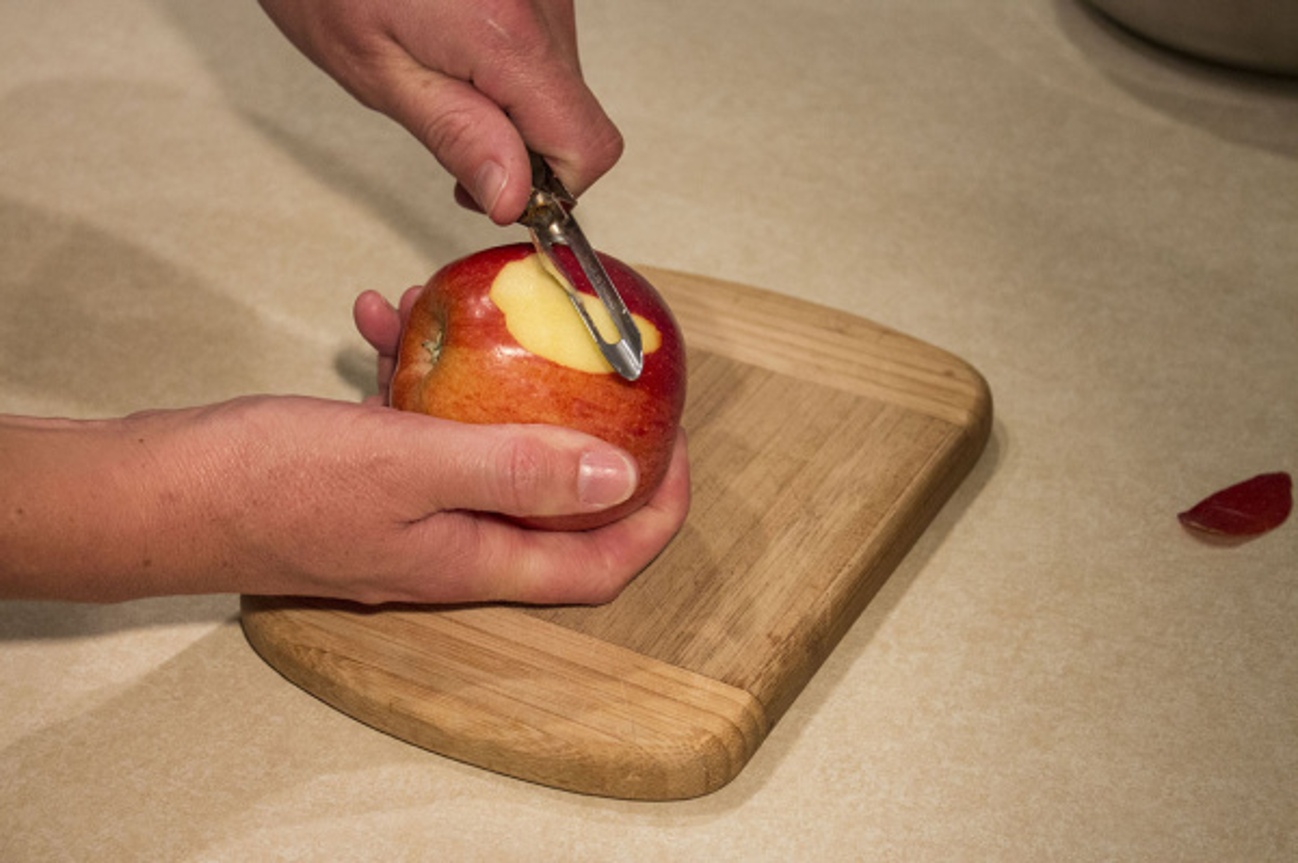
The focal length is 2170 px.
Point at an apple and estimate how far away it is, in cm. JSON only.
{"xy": [544, 360], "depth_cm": 59.2}
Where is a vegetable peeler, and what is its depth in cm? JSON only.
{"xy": [570, 234], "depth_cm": 61.5}
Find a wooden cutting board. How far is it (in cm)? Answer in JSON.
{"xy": [710, 600], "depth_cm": 61.6}
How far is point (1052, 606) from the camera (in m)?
0.644
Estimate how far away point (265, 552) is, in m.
0.572
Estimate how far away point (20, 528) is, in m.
0.541
